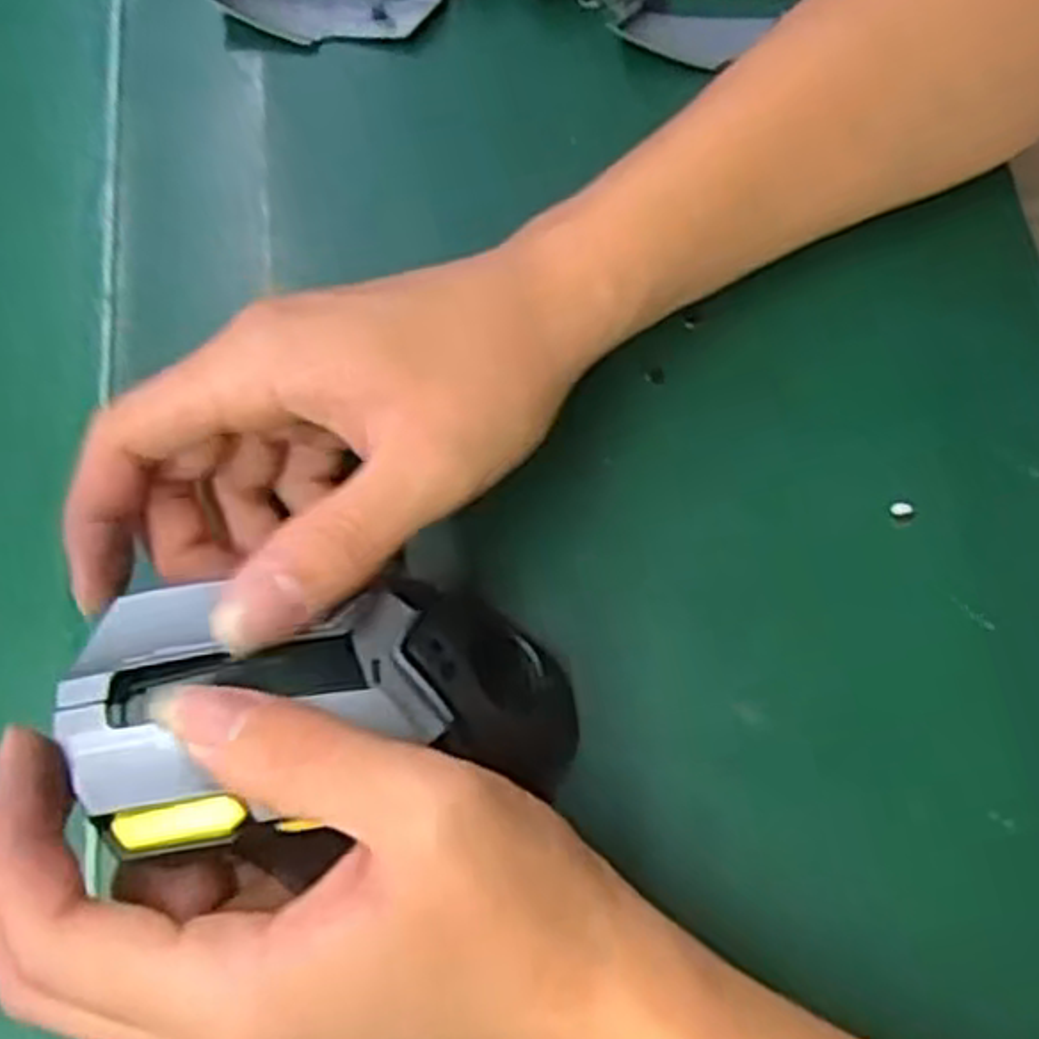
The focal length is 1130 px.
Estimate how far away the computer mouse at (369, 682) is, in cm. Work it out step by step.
Opposite edges: (54, 741), (557, 659)
Real size ≈ 12.1 cm
Apparent size = √((557 - 54)² + (741 - 659)²) = 510 px
Depth = focal length × real size / apparent size = 1130 × 12.1 / 510 = 26.8 cm
